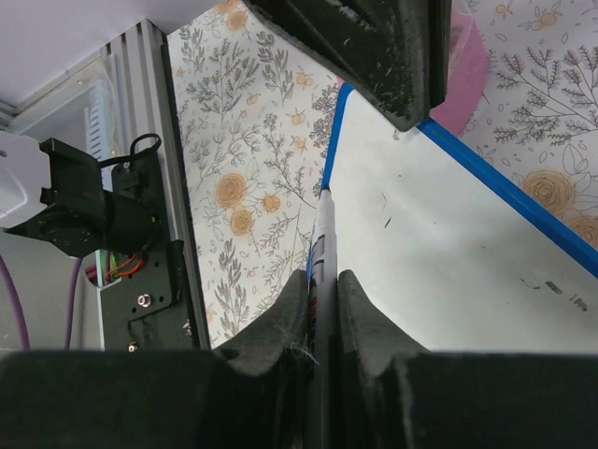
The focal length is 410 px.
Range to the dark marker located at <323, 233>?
Around 156mm.
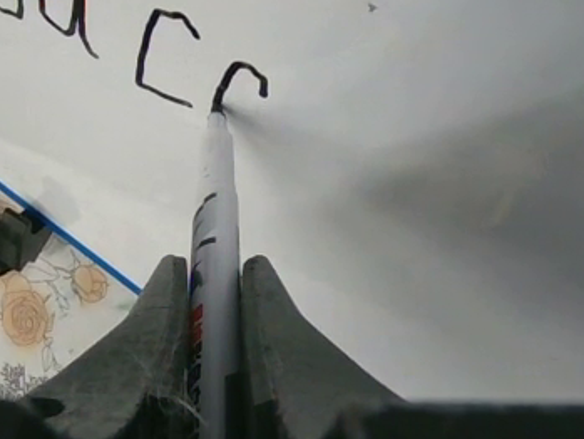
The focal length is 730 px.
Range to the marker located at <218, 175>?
Around 163mm.
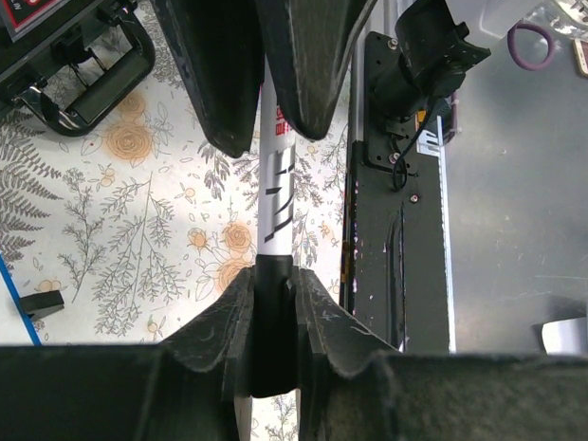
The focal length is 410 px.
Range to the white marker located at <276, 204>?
Around 114mm.
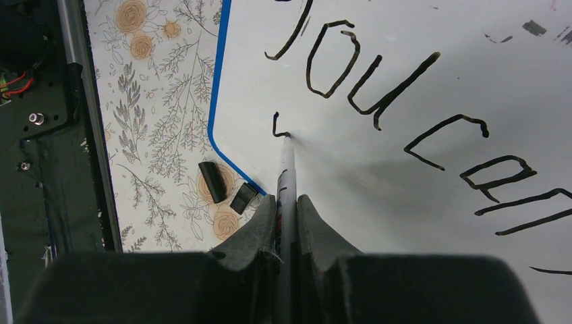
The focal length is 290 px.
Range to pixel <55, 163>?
Around 319mm.
